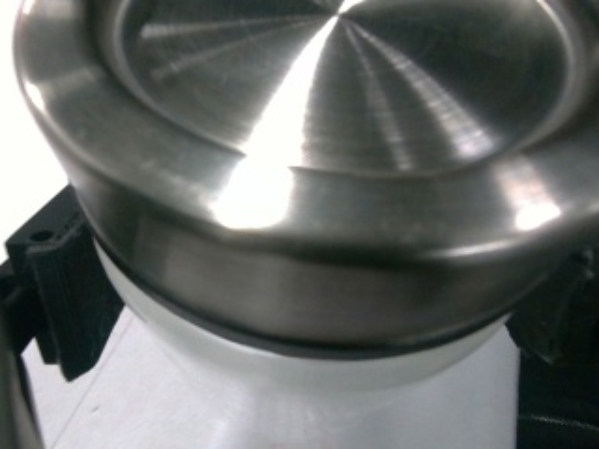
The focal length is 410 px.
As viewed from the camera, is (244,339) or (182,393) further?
(182,393)

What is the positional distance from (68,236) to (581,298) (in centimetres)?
9.5

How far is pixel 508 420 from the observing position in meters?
0.21

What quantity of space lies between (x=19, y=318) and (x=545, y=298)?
0.327 feet

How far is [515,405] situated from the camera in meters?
0.21

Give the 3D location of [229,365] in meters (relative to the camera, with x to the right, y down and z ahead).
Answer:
(-0.012, 0.025, 0.070)

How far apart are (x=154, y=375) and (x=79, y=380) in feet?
0.12

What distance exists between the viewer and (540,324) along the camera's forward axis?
0.09 metres

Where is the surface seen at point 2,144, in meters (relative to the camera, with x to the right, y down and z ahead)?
(-0.208, -0.056, 0.269)

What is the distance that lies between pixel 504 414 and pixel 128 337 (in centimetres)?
19.6

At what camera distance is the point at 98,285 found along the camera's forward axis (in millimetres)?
81

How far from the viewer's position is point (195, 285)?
0.06 m

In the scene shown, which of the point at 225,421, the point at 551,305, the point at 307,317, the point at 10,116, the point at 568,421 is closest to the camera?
the point at 307,317

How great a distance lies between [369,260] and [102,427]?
0.19 metres

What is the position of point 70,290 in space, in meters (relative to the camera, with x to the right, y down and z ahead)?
(-0.043, 0.012, 0.073)

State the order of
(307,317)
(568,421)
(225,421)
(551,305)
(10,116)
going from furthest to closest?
1. (10,116)
2. (568,421)
3. (225,421)
4. (551,305)
5. (307,317)

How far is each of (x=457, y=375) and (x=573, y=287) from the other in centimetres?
16.0

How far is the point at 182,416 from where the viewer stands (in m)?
0.19

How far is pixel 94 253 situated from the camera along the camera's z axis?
80mm

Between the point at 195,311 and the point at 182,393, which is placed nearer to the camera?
the point at 195,311

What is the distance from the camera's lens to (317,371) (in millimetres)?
67

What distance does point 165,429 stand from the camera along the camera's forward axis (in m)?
0.18
